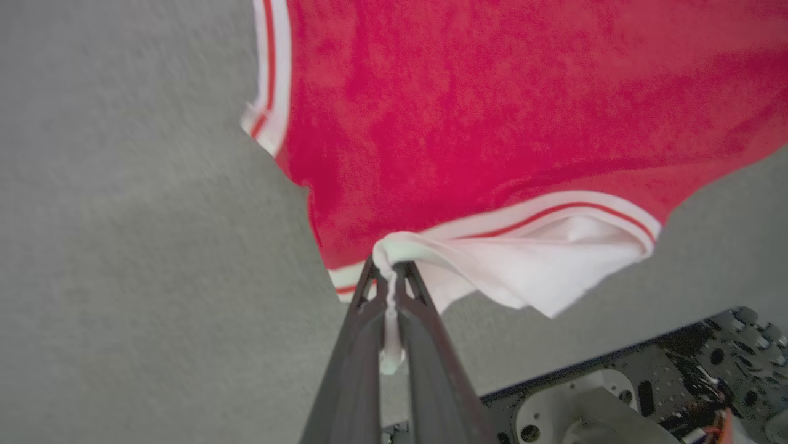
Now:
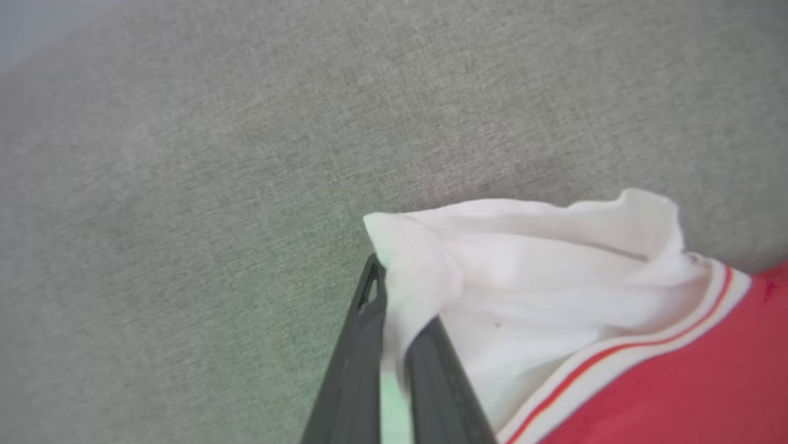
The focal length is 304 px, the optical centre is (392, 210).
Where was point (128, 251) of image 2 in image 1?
out of view
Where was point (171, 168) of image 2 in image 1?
out of view
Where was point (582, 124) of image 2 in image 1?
out of view
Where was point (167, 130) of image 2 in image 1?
out of view
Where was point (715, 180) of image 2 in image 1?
out of view
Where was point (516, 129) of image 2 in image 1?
out of view
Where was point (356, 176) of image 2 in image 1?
out of view
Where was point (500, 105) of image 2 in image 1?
out of view
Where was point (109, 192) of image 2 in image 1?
out of view
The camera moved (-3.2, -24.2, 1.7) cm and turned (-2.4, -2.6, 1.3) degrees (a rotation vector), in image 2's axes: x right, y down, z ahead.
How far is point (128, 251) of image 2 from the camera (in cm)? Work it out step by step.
In image 1: out of view, so can't triangulate
Depth ≈ 15.5 cm
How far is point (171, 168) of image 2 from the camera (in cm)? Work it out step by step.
In image 1: out of view, so can't triangulate
Depth ≈ 15.3 cm
